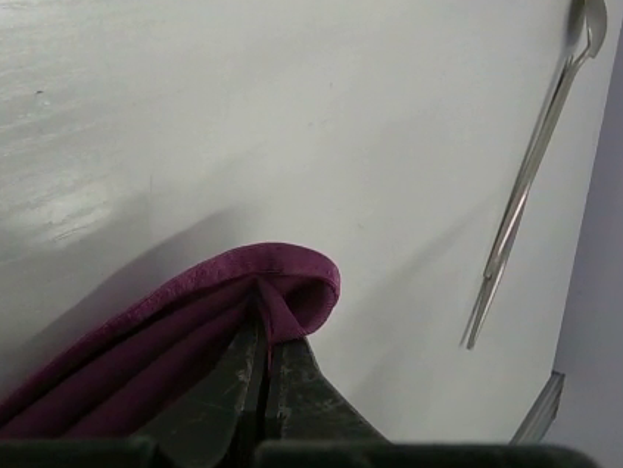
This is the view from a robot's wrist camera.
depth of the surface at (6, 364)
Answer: 119mm.
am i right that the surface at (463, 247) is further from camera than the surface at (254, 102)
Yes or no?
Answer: Yes.
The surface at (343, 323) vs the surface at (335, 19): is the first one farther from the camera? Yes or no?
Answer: Yes.
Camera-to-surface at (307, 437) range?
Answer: 76mm.
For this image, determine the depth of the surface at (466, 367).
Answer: 397mm.
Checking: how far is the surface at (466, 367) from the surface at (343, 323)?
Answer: 194mm.
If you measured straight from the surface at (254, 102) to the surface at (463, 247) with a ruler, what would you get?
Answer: 203mm.
